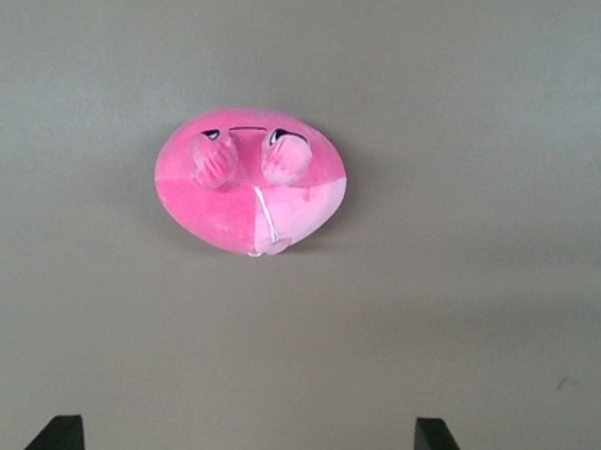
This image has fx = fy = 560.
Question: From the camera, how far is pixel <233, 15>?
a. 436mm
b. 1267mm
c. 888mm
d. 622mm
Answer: d

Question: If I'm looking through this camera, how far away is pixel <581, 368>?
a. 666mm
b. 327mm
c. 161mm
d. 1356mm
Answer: a

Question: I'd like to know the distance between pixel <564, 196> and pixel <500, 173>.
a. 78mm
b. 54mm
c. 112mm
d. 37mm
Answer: a

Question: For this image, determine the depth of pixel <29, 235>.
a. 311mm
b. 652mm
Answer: b

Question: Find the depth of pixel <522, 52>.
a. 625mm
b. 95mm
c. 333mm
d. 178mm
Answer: a

